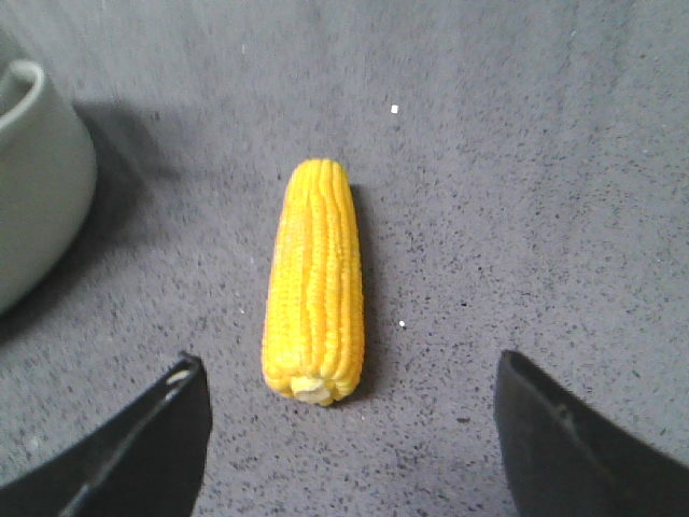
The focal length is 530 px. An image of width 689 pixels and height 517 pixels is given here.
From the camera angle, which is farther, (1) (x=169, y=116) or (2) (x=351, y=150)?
(1) (x=169, y=116)

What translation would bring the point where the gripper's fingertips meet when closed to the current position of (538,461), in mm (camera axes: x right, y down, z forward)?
(32, 6, -24)

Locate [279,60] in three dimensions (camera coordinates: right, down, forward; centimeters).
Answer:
(-6.3, -17.0, 48.3)

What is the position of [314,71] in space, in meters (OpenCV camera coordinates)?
(-0.030, -0.154, 0.464)

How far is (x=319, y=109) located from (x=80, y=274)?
0.216 meters

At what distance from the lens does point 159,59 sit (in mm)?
515

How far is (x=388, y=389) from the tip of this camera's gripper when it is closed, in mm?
168

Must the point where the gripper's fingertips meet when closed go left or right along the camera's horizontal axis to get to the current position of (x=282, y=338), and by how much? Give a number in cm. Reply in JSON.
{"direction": "left", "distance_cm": 3.2}

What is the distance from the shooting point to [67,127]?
1.122ft

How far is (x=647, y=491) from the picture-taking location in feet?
0.215

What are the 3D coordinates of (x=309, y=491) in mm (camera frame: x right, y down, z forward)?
(-19, 117, 254)

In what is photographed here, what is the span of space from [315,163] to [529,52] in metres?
0.220

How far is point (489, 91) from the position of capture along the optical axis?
411 millimetres

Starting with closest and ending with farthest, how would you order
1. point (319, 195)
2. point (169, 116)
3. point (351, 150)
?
1. point (319, 195)
2. point (351, 150)
3. point (169, 116)

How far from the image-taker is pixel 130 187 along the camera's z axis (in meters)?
0.406

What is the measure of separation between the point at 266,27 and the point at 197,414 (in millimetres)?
488

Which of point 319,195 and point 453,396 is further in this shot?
point 319,195

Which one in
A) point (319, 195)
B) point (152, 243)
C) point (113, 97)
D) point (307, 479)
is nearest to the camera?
point (307, 479)

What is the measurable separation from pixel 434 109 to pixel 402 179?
0.076 metres

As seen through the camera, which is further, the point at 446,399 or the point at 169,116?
the point at 169,116

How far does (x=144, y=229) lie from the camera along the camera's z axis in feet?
1.235

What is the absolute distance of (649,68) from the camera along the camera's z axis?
0.397 m

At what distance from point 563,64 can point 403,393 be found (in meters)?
0.297

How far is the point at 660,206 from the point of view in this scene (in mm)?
322

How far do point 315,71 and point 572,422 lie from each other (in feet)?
1.399

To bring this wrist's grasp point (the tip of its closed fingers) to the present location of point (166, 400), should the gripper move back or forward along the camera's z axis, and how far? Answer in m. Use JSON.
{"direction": "back", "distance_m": 0.023}

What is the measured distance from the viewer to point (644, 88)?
385 millimetres
